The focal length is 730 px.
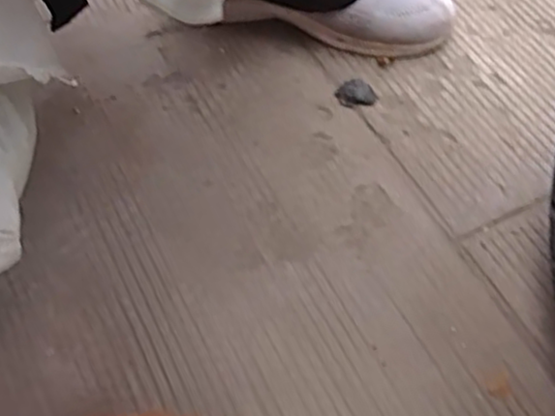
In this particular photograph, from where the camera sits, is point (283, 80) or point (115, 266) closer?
point (115, 266)

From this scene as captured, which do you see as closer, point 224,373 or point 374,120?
point 224,373

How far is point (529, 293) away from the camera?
50.6 cm

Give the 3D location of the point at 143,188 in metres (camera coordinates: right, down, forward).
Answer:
(-0.104, -0.015, 0.561)

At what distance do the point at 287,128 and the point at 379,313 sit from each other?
0.591ft

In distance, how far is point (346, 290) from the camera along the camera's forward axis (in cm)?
50.5

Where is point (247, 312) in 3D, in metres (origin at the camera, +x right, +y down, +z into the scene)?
(-0.021, 0.072, 0.496)

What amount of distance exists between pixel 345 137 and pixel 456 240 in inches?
4.86

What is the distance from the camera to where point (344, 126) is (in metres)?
0.597

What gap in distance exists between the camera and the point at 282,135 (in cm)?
58.9

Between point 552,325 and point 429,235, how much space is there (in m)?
0.103

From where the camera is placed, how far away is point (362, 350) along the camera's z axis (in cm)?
47.9

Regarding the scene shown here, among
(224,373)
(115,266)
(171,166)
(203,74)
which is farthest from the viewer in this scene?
(203,74)

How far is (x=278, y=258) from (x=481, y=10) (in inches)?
13.22

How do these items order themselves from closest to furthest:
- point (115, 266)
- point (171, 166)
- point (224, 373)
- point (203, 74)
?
point (224, 373) → point (115, 266) → point (171, 166) → point (203, 74)

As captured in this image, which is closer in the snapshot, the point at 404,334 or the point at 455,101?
the point at 404,334

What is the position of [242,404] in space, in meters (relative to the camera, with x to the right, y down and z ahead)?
(-0.022, 0.125, 0.459)

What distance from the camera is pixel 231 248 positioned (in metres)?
0.528

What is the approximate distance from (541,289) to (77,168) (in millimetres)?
360

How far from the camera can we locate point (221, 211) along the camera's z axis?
21.52 inches

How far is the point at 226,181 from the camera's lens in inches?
22.15

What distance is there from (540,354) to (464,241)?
0.315ft

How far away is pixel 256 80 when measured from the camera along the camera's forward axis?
2.056ft
